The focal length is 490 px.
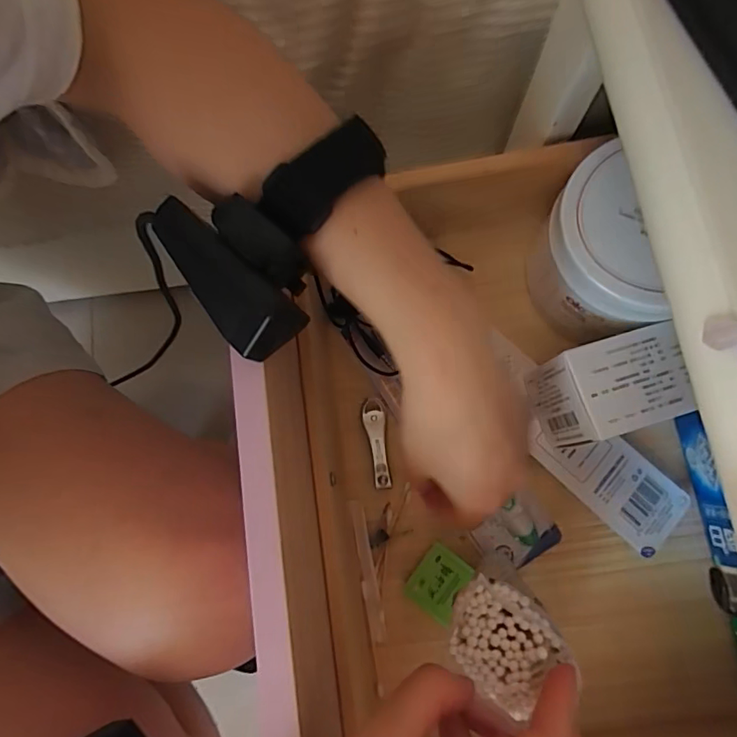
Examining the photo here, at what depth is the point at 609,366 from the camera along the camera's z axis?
269mm

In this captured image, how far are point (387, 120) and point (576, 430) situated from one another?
25.6 cm

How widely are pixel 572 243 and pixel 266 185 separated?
6.84 inches

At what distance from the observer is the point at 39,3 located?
0.171 metres

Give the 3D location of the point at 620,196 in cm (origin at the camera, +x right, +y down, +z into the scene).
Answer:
(13.8, -9.5, 27.0)

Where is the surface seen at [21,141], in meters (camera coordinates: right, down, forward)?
(-0.243, -0.159, 0.345)

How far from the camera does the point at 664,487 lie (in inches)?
12.48

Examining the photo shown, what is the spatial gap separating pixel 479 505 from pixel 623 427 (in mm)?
92

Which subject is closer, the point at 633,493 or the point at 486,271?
the point at 633,493

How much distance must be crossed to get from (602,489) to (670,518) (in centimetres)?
4.5

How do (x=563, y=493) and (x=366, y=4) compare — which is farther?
(x=563, y=493)

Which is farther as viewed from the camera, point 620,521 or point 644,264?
point 620,521

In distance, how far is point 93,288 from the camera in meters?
0.638

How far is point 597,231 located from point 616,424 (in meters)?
0.106

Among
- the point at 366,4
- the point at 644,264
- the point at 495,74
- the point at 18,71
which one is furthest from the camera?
the point at 495,74

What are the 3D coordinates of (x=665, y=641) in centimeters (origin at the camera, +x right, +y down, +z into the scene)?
(18.3, 16.8, 30.3)

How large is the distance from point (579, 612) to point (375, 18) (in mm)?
392

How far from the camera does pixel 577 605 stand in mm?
317

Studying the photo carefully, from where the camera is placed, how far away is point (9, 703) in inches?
11.65

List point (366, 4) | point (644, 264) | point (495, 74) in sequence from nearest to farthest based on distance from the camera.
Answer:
point (644, 264) → point (366, 4) → point (495, 74)

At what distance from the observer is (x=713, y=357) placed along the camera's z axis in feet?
0.529

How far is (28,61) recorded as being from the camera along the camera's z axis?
0.176 m

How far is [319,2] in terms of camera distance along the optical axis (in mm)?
292
